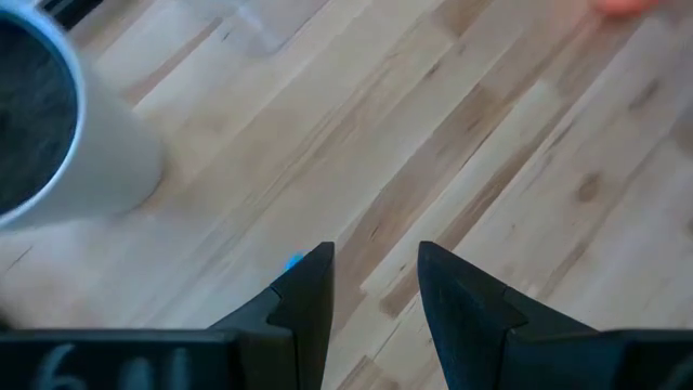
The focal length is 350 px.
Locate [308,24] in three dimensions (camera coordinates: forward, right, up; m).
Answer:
(0.345, -0.040, 0.171)

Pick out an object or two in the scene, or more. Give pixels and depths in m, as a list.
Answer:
- white plant pot (54,129): 0.201 m

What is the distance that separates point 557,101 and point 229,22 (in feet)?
1.11

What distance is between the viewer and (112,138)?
218 mm

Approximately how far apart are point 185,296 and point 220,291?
0.100ft

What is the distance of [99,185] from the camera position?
222 mm

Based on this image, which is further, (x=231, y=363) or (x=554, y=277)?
(x=554, y=277)

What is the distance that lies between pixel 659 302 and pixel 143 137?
0.50 metres

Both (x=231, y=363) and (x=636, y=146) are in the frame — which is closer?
(x=231, y=363)

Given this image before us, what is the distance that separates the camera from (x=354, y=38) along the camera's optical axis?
0.35 meters

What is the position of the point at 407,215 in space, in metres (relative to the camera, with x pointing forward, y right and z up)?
(0.333, 0.056, -0.016)

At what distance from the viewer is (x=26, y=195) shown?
192 mm

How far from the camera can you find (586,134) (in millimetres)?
355

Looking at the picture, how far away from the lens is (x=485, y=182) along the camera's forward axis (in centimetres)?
34.2

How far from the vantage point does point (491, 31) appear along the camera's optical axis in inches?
14.14

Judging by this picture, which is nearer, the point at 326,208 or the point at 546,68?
the point at 326,208

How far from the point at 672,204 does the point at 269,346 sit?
0.46m

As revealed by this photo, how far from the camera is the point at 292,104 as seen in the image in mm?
336
